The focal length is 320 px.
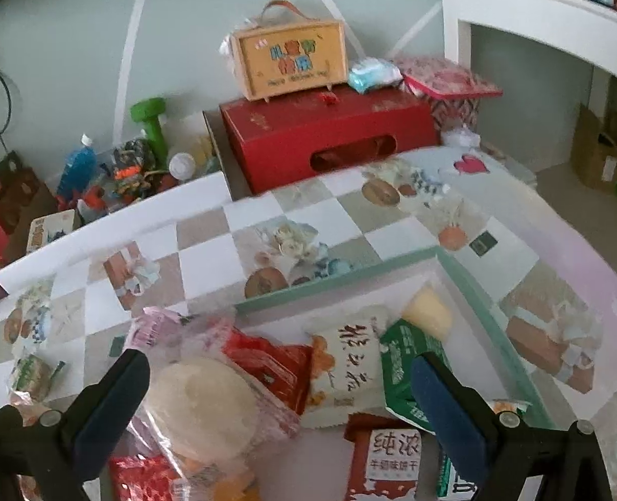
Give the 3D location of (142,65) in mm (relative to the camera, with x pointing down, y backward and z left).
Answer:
(-367, -472, 312)

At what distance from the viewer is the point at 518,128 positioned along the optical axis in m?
0.914

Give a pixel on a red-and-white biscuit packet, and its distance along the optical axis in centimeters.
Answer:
(387, 477), 13.6 centimeters

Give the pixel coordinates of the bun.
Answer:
(203,403)

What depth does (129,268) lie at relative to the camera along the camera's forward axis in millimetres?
308

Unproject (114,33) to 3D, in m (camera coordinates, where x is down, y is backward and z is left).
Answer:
(-0.422, -0.405, 0.352)

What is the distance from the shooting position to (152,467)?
145mm

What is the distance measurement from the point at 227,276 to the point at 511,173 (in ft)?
1.277

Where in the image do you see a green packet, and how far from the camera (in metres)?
[403,367], 0.160 metres

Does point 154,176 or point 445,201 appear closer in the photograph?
point 445,201

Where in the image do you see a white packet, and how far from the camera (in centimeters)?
(346, 372), 19.4 centimeters

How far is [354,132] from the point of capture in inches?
17.89

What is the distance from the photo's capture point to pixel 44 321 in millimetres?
263

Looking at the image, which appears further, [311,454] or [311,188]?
[311,188]

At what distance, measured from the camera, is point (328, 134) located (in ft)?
1.459

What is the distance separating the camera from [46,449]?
4.1 centimetres

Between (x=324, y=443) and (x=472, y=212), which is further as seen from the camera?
(x=472, y=212)

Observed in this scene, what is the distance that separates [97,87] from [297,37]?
15.71 inches

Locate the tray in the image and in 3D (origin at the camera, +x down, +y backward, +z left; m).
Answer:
(338,291), at (0.032, -0.250, -0.025)

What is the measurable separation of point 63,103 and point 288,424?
2.263 feet

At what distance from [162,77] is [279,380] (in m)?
0.598

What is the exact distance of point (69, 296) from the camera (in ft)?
0.937
